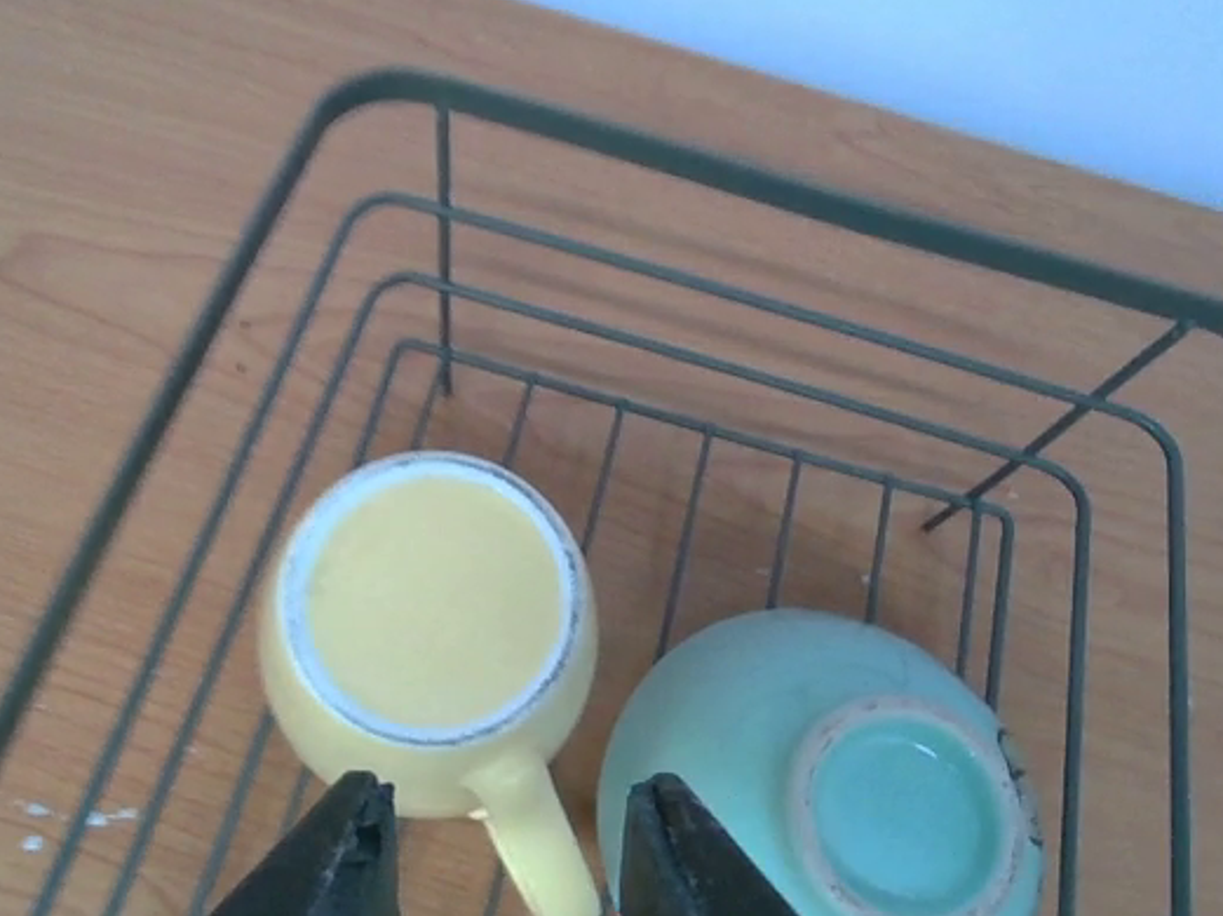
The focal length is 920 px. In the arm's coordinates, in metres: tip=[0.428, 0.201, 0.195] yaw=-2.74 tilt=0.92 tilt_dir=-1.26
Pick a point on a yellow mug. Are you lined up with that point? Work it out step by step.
Yellow mug: at (426, 614)
Going straight down, the gripper lands at: (450, 874)
Gap right in the image ≈ -0.009 m
Gap up in the image ≈ 0.040 m
Image right, in the arm's axes = (cos(yaw), sin(yaw)) = (cos(-2.74), sin(-2.74)) = (-0.920, -0.391)
Image up, in the arm's axes = (-sin(yaw), cos(yaw)) = (0.391, -0.920)
Move = gap right × image right + gap up × image up = -0.009 × (-0.920, -0.391) + 0.040 × (0.391, -0.920) = (0.024, -0.033) m
New position = tip + move = (0.428, 0.201) + (0.024, -0.033) = (0.452, 0.168) m
Length of the move = √(0.024² + (-0.033)²) = 0.041 m
Lined up (within 0.02 m)? 0.041 ≥ 0.02, so no
